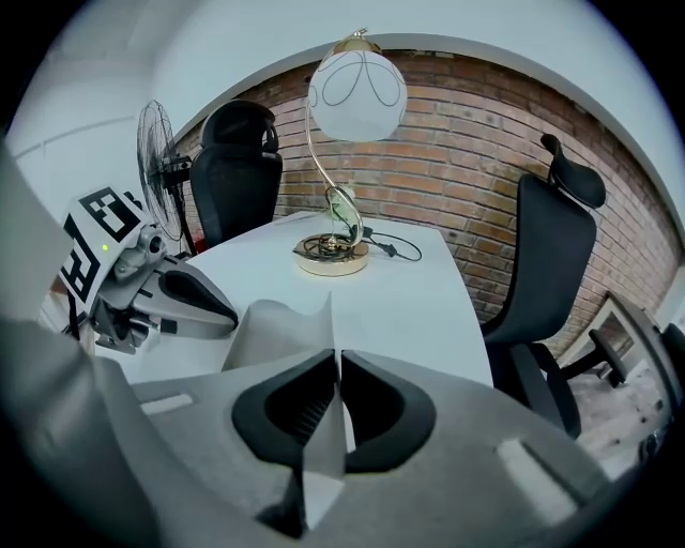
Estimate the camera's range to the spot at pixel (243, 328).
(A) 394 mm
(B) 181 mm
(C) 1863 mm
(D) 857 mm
B

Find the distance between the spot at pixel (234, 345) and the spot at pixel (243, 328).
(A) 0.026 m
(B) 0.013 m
A

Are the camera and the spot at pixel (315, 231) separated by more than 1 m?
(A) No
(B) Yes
A

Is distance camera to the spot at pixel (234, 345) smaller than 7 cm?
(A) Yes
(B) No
B

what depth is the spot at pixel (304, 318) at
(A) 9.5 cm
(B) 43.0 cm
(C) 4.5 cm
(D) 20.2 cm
D

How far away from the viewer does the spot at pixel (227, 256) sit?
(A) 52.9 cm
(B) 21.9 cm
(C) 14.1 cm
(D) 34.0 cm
D

